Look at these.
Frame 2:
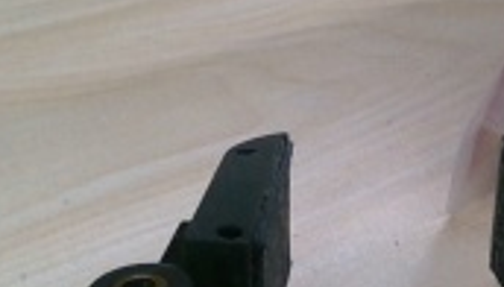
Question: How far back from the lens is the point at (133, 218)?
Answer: 16.1 cm

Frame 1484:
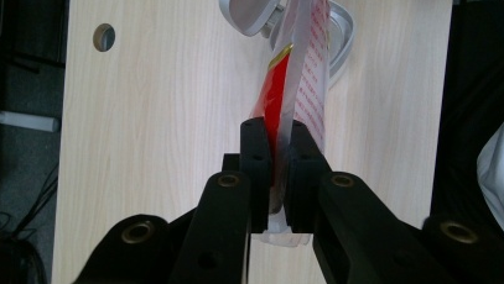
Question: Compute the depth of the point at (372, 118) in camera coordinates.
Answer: 34.0 cm

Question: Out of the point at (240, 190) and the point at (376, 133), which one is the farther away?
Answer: the point at (376, 133)

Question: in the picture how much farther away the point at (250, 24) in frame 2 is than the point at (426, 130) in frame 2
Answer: 2.7 cm

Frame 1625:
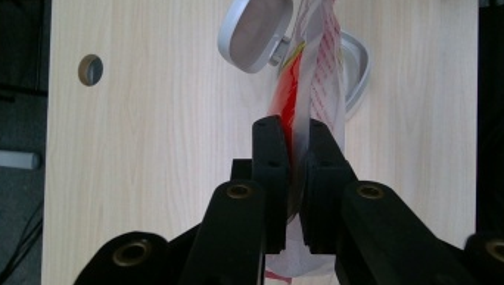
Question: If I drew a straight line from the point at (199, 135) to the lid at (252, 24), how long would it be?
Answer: 21.2 cm

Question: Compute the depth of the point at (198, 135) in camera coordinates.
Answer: 43.3 cm

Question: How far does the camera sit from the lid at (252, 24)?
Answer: 25.1 cm

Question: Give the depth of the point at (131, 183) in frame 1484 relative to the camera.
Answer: 44.9 cm

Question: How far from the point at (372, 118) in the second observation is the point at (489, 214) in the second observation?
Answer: 20.9 cm

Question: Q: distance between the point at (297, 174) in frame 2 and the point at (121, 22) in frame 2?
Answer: 7.7 cm

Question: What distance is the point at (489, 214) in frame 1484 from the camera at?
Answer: 35.4 cm

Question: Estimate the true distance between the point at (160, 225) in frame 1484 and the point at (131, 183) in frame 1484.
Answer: 42.9 cm

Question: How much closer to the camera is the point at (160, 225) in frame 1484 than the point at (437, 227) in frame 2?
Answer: 9.3 cm

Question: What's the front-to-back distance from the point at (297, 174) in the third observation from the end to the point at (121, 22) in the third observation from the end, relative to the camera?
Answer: 3.7 cm

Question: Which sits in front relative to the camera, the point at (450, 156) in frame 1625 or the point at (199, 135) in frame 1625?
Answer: the point at (450, 156) in frame 1625

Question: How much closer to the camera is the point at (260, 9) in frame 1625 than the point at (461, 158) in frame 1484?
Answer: 13.1 cm

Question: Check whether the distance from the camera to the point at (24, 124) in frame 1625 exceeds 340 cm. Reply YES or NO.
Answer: NO

